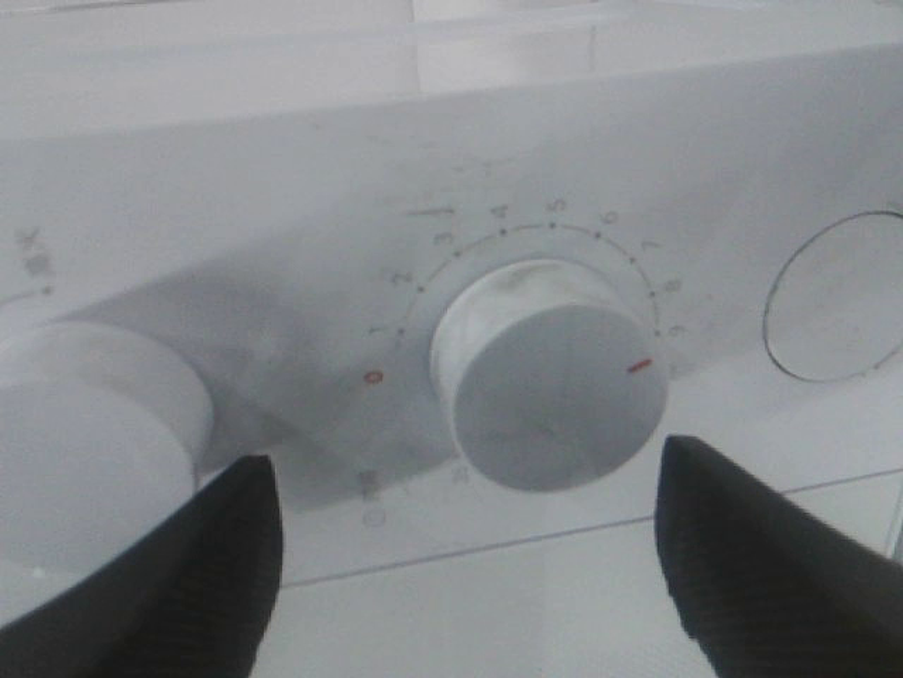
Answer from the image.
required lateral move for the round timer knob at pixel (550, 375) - Right
